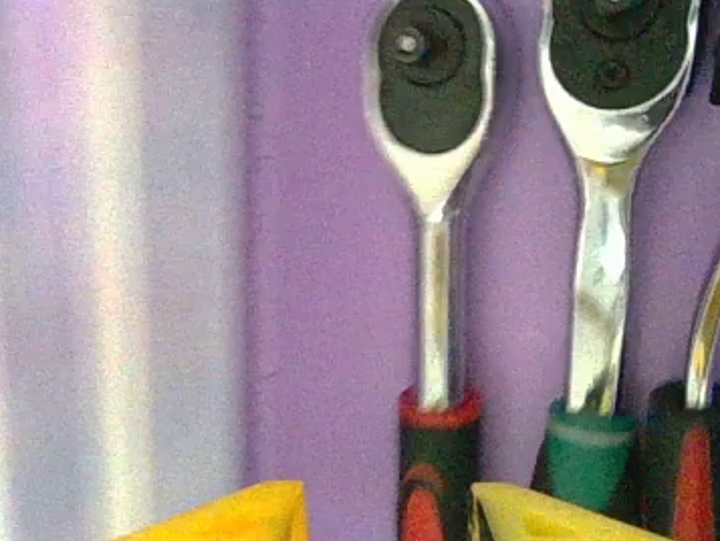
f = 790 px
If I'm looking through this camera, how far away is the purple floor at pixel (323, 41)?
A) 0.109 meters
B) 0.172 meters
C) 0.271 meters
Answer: B) 0.172 meters
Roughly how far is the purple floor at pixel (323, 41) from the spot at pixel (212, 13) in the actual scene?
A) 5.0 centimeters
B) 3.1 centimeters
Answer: B) 3.1 centimeters
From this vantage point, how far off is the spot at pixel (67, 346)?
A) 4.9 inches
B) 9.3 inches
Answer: B) 9.3 inches
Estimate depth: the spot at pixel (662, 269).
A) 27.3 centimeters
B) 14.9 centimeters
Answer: B) 14.9 centimeters
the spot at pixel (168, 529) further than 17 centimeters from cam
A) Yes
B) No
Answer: B) No
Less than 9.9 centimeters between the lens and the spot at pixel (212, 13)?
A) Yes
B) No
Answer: B) No
